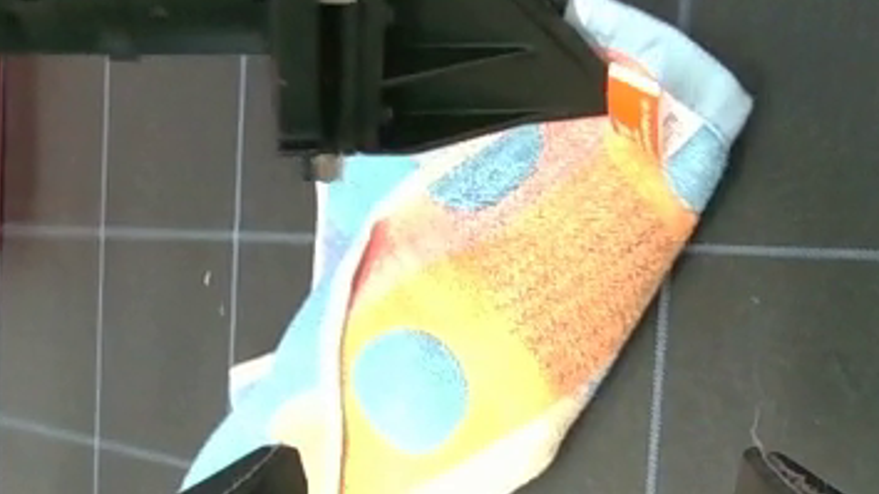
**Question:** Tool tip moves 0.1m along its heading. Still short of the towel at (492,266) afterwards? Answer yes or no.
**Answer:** yes

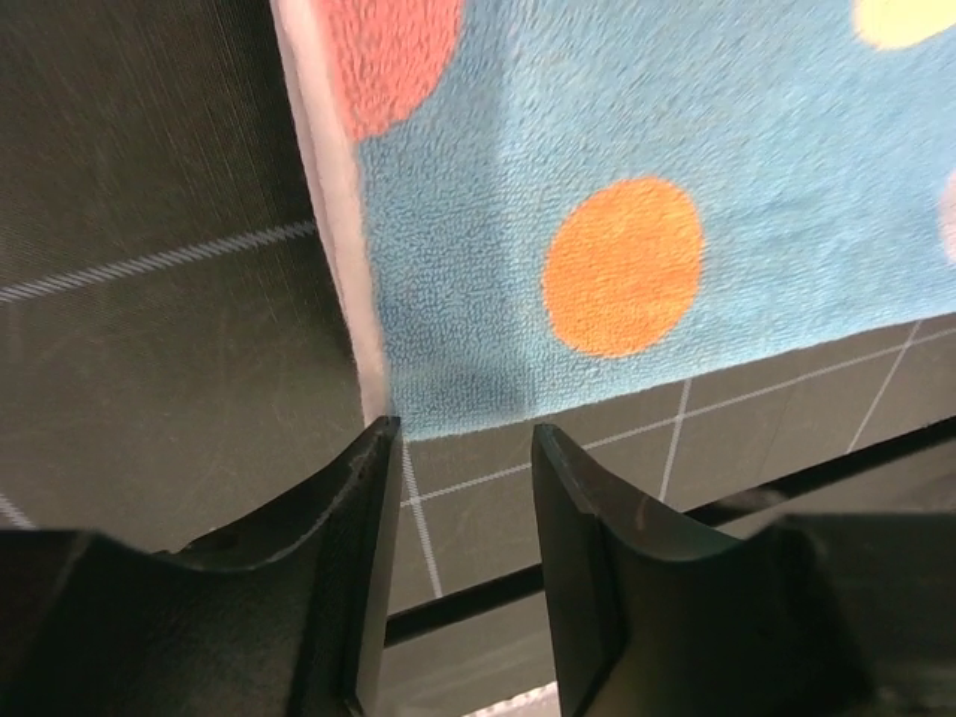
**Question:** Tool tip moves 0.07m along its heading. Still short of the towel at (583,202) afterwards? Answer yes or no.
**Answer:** no

